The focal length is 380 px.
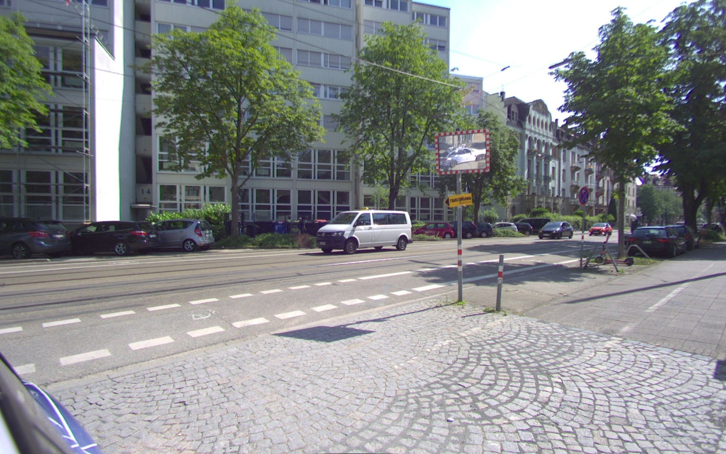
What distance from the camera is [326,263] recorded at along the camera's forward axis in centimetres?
1395

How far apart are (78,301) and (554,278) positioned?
37.0 feet

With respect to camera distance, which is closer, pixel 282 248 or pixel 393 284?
pixel 393 284

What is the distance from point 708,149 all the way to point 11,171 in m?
39.0

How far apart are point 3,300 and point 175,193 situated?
79.5 feet

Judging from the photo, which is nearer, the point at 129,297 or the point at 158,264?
the point at 129,297

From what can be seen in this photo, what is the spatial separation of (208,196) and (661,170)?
33423 millimetres

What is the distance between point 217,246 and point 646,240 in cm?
2128

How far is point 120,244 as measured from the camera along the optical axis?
52.6 ft

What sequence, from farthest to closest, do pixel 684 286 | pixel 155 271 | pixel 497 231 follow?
pixel 497 231, pixel 155 271, pixel 684 286

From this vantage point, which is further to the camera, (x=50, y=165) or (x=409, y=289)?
(x=50, y=165)

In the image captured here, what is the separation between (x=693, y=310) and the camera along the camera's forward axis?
604cm

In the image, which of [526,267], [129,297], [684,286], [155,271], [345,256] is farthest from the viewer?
[345,256]

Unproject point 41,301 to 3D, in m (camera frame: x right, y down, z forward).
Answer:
(-5.92, 1.38, 7.07)

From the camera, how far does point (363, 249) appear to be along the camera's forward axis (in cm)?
1692

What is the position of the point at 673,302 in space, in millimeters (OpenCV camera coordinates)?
(5678, 1328, 6772)

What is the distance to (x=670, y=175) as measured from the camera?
23.0 metres

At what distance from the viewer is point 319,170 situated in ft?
128

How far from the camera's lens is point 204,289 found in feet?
27.7

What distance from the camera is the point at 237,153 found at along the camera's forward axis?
67.8ft

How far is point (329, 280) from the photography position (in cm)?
972

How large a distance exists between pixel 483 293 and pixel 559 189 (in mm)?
68748

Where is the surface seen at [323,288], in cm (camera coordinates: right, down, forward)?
(-78, 139, 858)
